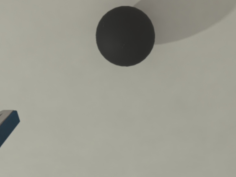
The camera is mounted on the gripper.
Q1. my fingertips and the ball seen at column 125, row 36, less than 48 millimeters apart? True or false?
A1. false

